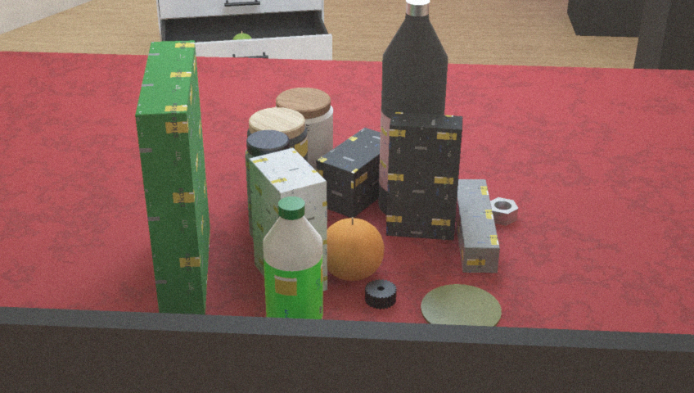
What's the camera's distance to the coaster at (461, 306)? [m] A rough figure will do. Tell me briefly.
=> Around 1.2 meters.
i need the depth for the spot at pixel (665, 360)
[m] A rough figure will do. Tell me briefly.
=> 0.7 meters or so.
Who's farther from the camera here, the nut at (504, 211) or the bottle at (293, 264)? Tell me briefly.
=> The nut, I'd say.
